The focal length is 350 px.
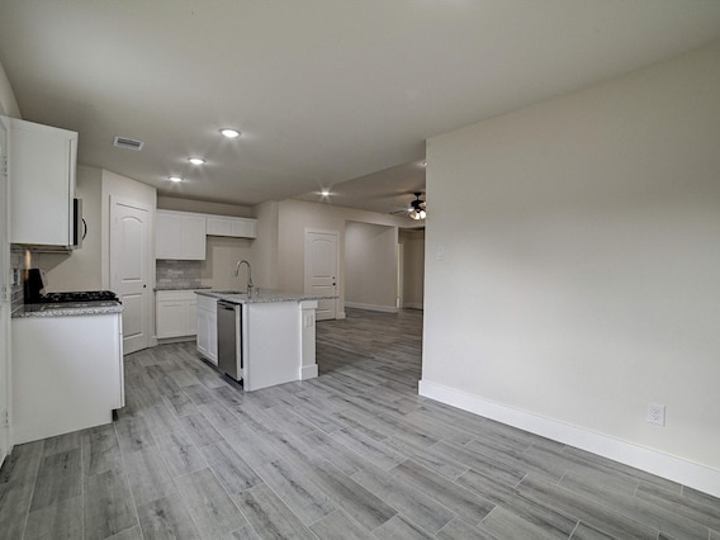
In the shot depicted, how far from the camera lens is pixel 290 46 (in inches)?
77.7

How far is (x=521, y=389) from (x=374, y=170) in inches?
121

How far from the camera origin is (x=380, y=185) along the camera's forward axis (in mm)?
5788

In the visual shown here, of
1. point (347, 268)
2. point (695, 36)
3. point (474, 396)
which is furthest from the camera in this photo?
point (347, 268)

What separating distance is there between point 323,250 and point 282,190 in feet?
7.12

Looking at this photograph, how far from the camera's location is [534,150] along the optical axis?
266cm

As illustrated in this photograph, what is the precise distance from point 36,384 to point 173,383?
1.33 meters

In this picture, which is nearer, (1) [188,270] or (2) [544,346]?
(2) [544,346]

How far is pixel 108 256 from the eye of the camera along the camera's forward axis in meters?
4.64

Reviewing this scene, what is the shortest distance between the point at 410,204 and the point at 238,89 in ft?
17.6

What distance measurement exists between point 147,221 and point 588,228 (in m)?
5.68

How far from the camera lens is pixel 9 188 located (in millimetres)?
2312

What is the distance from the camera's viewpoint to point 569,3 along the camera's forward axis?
1614 millimetres

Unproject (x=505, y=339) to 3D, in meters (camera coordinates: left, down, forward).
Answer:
(-1.19, 0.57, 2.82)

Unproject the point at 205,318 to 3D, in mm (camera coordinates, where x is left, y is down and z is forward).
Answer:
(1982, 629, 4466)

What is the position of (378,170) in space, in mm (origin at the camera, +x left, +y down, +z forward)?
(-245, -1316, 4562)

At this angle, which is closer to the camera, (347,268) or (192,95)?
(192,95)

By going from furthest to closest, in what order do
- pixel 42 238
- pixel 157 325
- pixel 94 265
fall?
pixel 157 325 → pixel 94 265 → pixel 42 238

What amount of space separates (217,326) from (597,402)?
147 inches

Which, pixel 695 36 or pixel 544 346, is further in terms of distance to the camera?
pixel 544 346

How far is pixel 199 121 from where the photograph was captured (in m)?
2.99

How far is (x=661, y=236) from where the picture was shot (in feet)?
6.94

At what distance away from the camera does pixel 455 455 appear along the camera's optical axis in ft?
7.66
